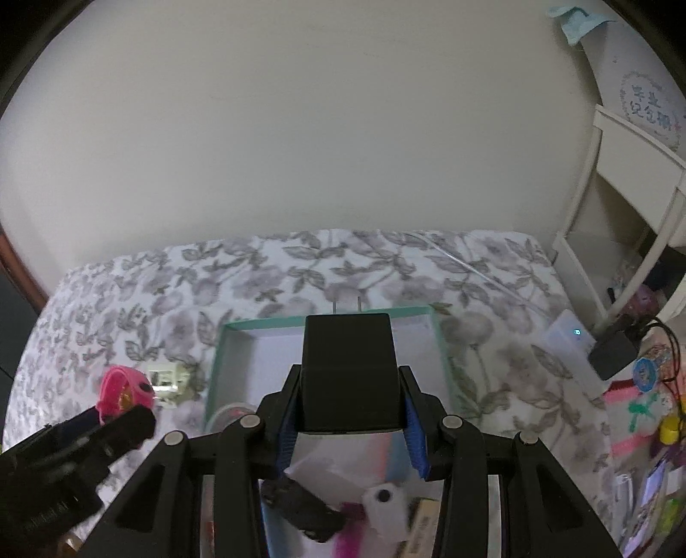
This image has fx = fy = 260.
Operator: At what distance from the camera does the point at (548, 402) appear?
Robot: around 21.1 cm
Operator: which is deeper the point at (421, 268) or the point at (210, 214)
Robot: the point at (210, 214)
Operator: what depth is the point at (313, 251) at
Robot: around 38.1 cm
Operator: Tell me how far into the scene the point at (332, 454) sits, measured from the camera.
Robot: around 20.9 cm
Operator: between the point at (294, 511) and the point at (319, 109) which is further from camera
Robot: the point at (319, 109)
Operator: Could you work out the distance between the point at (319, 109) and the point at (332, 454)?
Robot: around 40.7 cm
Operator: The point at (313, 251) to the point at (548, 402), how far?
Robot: around 36.8 cm
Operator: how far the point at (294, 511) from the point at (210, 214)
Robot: around 46.0 cm
